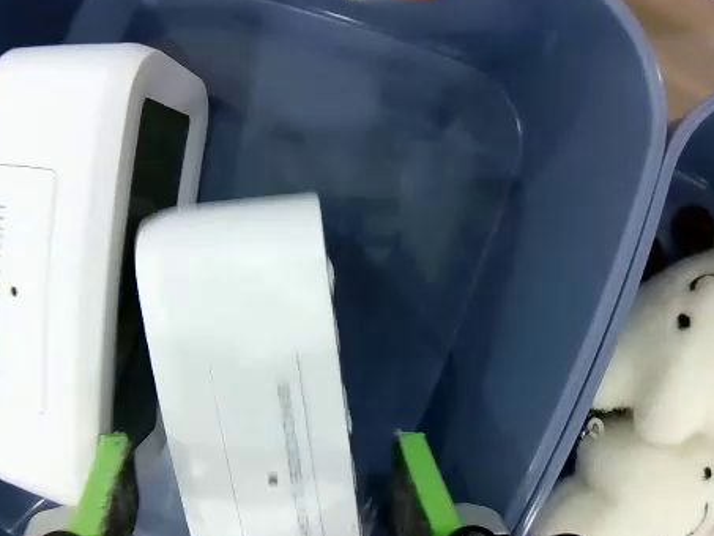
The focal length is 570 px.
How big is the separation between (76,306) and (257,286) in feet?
0.154

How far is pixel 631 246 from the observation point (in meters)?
0.115

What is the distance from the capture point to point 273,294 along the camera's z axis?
13.3 cm

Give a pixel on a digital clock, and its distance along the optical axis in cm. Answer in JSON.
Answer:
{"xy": [256, 454], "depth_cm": 13.7}

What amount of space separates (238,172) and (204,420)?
0.098 m

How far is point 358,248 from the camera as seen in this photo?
0.666 ft

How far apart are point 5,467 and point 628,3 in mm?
277

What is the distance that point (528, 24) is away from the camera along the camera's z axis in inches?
5.67

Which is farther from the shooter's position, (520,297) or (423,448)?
(520,297)

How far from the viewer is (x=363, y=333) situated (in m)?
0.206

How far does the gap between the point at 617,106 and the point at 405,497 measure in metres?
0.107

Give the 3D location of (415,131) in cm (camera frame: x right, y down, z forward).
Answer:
(2.1, -4.8, 19.9)

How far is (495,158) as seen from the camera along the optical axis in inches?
7.82

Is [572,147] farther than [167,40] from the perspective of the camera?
No

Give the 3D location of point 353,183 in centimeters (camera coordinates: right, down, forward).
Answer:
(-0.1, -3.0, 20.2)

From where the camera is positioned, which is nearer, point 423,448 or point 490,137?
point 423,448

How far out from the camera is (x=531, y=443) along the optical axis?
0.412ft

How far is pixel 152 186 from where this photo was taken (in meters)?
0.150
